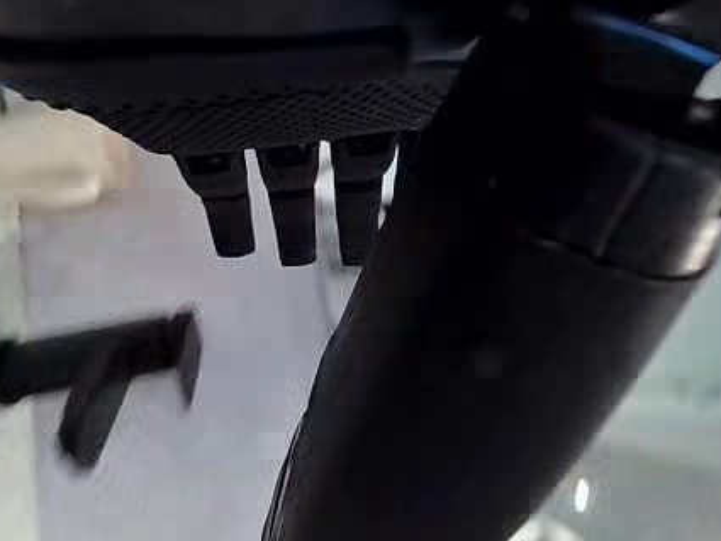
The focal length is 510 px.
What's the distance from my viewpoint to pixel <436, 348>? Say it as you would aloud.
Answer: six centimetres
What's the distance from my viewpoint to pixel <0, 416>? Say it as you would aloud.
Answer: forty-eight centimetres
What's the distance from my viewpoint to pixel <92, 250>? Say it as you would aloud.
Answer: fifty-three centimetres
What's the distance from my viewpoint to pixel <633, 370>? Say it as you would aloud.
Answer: six centimetres
